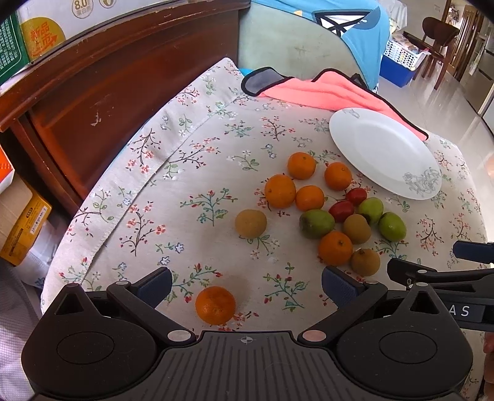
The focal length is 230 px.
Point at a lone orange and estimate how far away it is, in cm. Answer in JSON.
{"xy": [215, 304], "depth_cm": 16.1}
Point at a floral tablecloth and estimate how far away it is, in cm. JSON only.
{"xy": [204, 173], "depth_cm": 26.1}
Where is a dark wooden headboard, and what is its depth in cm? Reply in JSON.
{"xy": [108, 77], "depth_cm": 18.6}
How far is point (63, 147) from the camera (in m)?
0.175
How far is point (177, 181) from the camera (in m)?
0.255
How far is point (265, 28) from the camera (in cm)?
37.5
